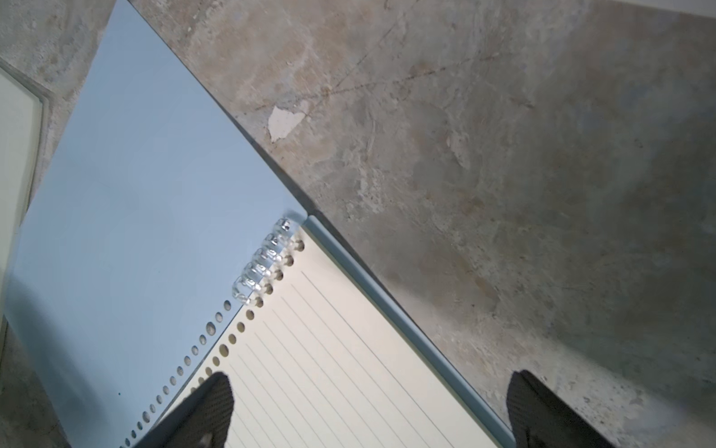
1. Which of these two is further from the camera: the spot at [409, 406], the spot at [121, 446]?
spot at [121, 446]
2. I'm wondering how far the spot at [688, 428] is from the spot at [409, 406]. Measure in cm. Roughly is fine.
9
3. The spot at [603, 188] nearer to the lens than the spot at [349, 292]? True or false?
True.
4. How far away from the viewer does the spot at [351, 311] sit? Measure in cm. Roughly is fine.
14
5. What's the distance to the spot at [688, 428] from the camera position? Measure in cm. Roughly is fine.
10
6. So how far away from us is the spot at [482, 317] in this picture? Measure in cm. Roughly is fine.
12
